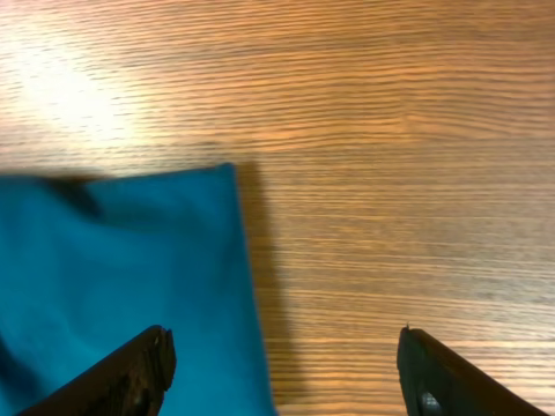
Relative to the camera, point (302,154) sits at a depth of 21.0cm.
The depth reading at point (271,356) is 24.1cm.
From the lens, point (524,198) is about 19.8cm away.
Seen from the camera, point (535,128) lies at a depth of 18.9cm.
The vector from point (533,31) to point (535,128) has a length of 4.7cm.
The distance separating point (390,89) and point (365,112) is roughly 1.7cm.
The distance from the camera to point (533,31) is 18.0cm.
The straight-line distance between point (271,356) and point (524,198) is 17.6cm.
